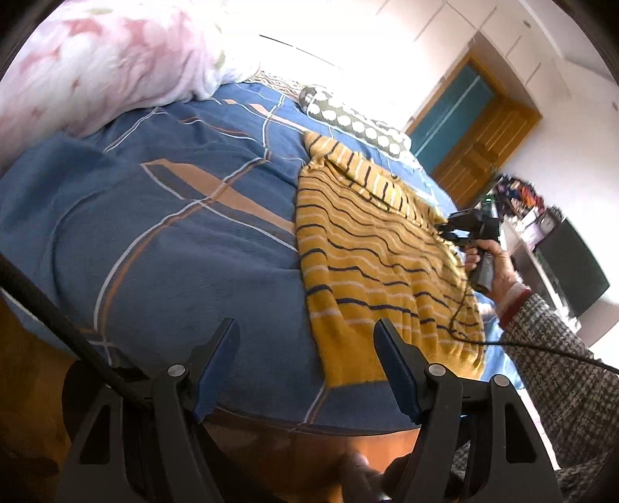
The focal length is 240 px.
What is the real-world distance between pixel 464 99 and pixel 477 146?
2.313ft

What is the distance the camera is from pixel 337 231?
0.27 m

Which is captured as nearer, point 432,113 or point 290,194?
point 290,194

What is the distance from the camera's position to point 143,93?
0.21 metres

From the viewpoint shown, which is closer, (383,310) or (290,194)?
(383,310)

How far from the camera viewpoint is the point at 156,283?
137 mm

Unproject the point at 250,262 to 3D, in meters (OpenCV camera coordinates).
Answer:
(-0.046, 0.002, 0.191)

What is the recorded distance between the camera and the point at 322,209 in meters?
0.28

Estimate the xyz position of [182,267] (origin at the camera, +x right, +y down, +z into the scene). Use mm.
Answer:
(-90, 5, 155)

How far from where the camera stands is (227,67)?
0.38 metres

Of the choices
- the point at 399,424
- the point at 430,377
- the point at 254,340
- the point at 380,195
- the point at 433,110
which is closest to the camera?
the point at 430,377

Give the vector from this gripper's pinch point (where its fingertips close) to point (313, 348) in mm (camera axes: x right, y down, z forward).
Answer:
(5, 32, 42)

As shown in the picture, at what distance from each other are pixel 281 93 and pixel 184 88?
467mm

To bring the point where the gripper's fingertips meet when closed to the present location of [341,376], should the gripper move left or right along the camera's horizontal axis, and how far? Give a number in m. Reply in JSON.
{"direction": "right", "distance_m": 0.026}

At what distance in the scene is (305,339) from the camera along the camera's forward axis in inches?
6.83

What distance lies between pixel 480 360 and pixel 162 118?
603 mm

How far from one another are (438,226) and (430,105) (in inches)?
107.27

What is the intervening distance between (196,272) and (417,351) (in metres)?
0.15

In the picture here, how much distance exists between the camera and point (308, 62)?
4.947 feet

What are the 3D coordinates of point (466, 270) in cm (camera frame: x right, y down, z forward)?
(26.7, 1.7, 33.7)

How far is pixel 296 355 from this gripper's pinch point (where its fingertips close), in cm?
4.8

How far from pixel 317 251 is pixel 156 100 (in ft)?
1.17

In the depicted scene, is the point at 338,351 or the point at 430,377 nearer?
the point at 430,377

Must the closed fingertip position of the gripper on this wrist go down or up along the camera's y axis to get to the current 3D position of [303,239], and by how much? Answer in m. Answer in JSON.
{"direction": "up", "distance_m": 0.055}

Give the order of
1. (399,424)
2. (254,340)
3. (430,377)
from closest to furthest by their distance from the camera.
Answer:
(430,377), (254,340), (399,424)

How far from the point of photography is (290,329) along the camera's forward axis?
17.2 centimetres

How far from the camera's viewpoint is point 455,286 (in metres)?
0.37
